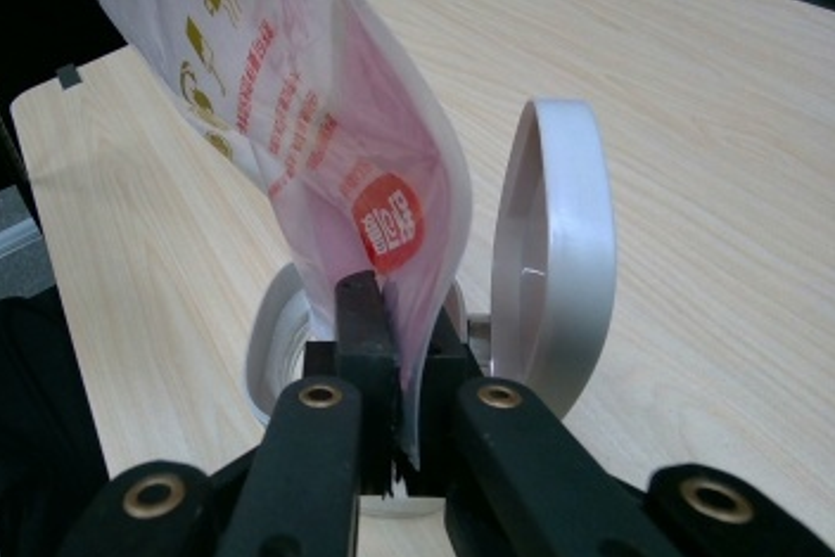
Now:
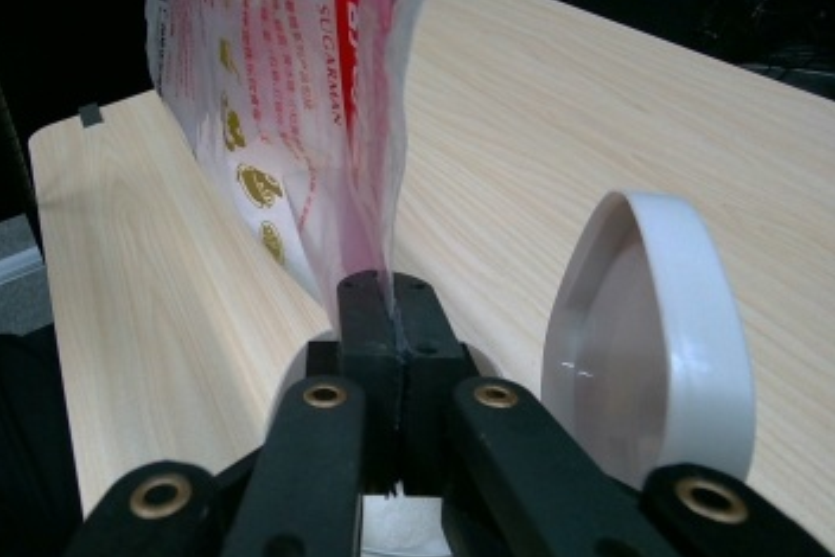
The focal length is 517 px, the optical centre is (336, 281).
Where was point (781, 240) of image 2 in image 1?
[746, 149]
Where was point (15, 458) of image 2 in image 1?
[36, 409]
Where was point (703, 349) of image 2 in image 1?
[578, 226]
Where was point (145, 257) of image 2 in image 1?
[136, 212]
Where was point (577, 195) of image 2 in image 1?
hidden
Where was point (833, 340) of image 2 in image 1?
[787, 240]
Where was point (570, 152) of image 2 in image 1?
[544, 77]
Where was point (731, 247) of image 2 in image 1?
[697, 159]
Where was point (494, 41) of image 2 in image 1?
out of view
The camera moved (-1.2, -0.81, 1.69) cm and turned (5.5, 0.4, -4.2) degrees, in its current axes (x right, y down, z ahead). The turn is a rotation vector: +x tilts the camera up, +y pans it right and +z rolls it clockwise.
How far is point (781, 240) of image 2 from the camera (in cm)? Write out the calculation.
Match in image 1: (746, 149)
Lens distortion: small
With the camera's turn undone = (746, 149) rotated by (-5.5, -0.4, 4.2) degrees = (740, 231)
Parallax in x = 740 - 781 = -41 px
Pixels from centre = 740 - 336 = 404 px
Depth = (focal length · move right - pixels from centre · move ahead) / parallax = (517 · (-1.2) - 404 · 1.69) / (-41) = (-620.4 - 682.76) / (-41) = -1303.16 / (-41) = 31.8 cm
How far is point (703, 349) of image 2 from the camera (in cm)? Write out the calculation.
Match in image 1: (578, 226)
Lens distortion: small
With the camera's turn undone = (578, 226) rotated by (-5.5, -0.4, 4.2) degrees = (574, 293)
Parallax in x = 574 - 703 = -129 px
Pixels from centre = 574 - 336 = 238 px
Depth = (focal length · move right - pixels from centre · move ahead) / parallax = (517 · (-1.2) - 238 · 1.69) / (-129) = (-620.4 - 402.22) / (-129) = -1022.62 / (-129) = 7.9 cm
